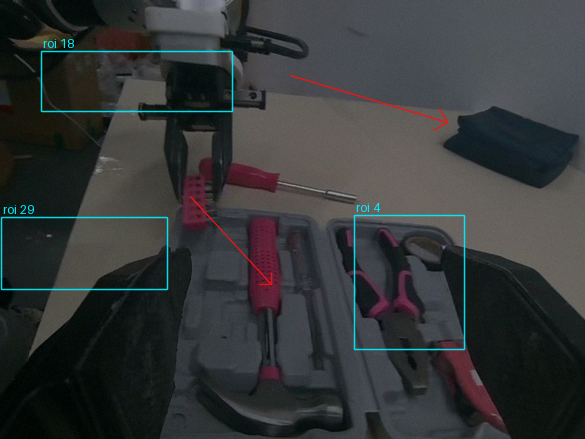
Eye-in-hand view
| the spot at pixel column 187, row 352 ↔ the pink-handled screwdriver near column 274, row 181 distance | 22.0cm |
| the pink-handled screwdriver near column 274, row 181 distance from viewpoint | 38.5cm |
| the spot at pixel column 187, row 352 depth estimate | 20.2cm |
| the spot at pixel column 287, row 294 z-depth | 24.7cm |
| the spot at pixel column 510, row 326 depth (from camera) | 6.9cm |
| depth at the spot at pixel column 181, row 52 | 22.4cm |
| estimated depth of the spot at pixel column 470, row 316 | 8.4cm |
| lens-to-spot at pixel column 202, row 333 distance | 21.0cm |
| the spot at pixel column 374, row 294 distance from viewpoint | 25.2cm |
